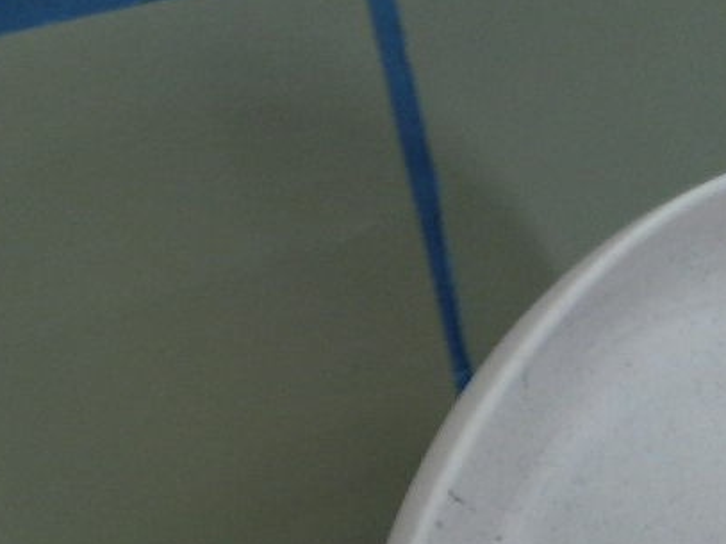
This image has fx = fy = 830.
1. Report the depth value at point 330,122. Use cm.
25.5 centimetres
2. Does point 450,496 fall at a range of less than 7 centimetres from the camera? Reply YES or NO.
NO
3. Estimate how far from the lens point 418,420 is. Use cm.
27.1 centimetres
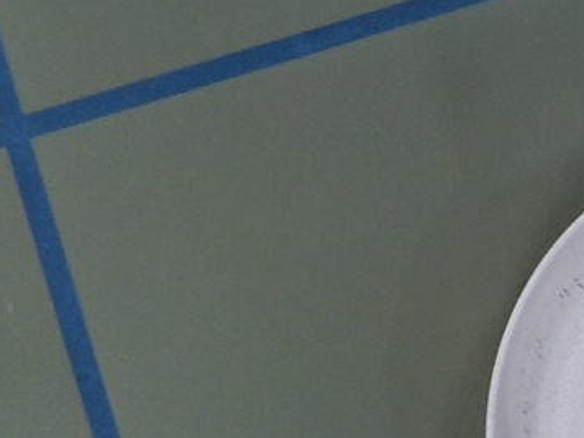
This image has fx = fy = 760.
4. Report the depth value at point 558,79. Use cm.
31.3 centimetres
5. Does point 41,368 fall at a range of less than 10 centimetres from the camera? Reply YES or NO.
NO
6. Estimate how far from the lens point 153,345 is. Use cm.
31.1 centimetres
